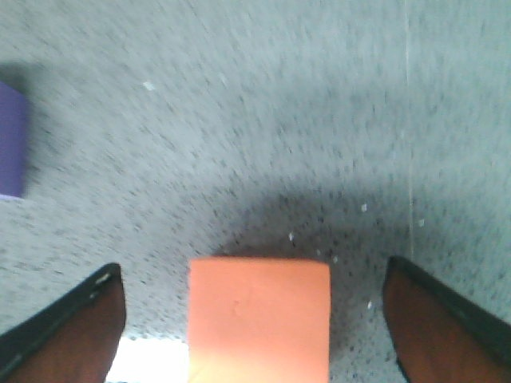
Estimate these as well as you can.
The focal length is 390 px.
Q: How far forward until the jaws are level with the purple cube @ column 13, row 103 in centimetres? Reply in plain English.
A: 12.4 centimetres.
Q: Tell me the sideways offset of the purple cube @ column 13, row 103 relative to the end effector. (in centimetres) Reply in plain English.
A: My estimate is 13.8 centimetres to the left.
Q: Where is the purple cube @ column 13, row 103 vertically relative to where my hand is pointing, in the wrist camera image in centimetres? Reply in plain English.
A: Nudge it 3.4 centimetres up.
